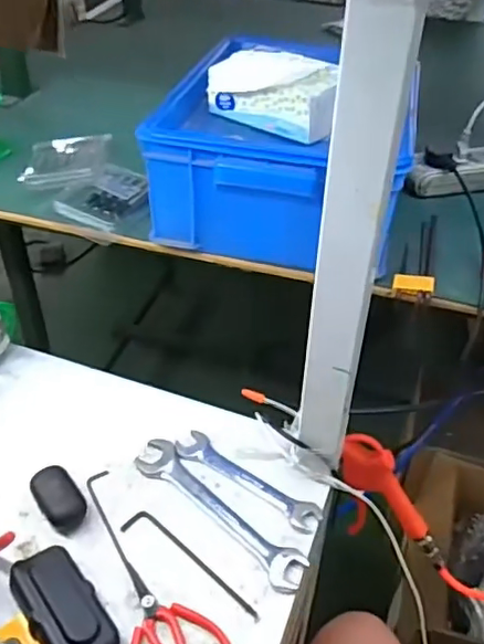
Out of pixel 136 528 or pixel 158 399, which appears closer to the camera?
pixel 136 528

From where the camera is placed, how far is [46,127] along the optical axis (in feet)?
2.926

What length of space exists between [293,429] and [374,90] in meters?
0.339

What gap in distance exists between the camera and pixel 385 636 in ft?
2.028

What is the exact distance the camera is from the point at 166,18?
1265mm

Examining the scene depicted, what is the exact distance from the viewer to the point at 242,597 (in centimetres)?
52.2

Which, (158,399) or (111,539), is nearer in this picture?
(111,539)

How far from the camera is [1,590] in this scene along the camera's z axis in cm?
53.3

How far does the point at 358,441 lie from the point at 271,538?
14.5 centimetres

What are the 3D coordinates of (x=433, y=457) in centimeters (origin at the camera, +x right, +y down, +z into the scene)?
(32.1, 22.8, 103.7)

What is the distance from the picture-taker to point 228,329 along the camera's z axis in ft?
5.342

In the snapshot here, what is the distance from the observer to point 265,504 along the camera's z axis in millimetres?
579

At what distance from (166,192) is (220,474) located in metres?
0.281

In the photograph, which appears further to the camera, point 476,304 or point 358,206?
point 476,304

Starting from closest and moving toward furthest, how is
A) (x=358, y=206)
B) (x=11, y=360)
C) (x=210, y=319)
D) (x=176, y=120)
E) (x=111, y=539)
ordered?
(x=358, y=206) < (x=111, y=539) < (x=176, y=120) < (x=11, y=360) < (x=210, y=319)

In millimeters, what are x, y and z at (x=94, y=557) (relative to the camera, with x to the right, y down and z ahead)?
(-128, 203, 540)

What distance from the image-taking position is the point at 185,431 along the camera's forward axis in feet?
2.113

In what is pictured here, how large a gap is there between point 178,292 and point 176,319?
7.4cm

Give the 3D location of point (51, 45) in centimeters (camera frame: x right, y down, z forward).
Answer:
(-5.0, -7.2, 15.9)

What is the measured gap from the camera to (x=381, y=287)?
60.9 cm

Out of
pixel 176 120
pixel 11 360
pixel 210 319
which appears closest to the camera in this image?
pixel 176 120

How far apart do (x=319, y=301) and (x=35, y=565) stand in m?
0.317

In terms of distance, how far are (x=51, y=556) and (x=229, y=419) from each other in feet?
0.723
